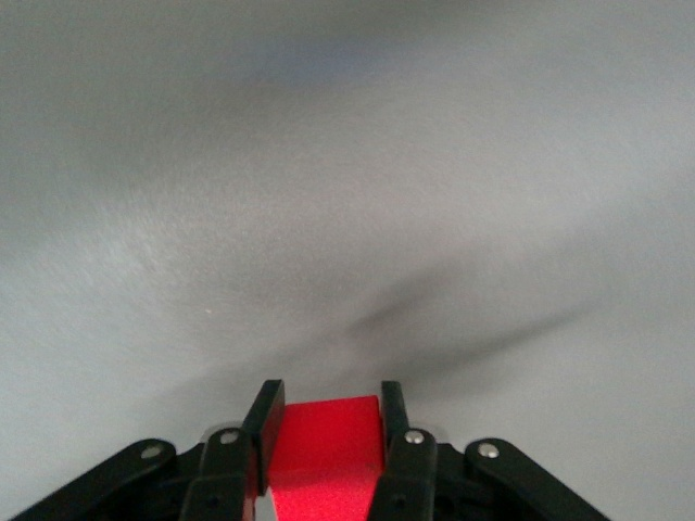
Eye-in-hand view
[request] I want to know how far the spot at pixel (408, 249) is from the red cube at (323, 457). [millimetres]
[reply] 94
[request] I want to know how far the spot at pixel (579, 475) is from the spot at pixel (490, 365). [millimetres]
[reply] 79
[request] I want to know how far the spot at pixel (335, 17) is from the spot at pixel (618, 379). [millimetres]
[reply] 206
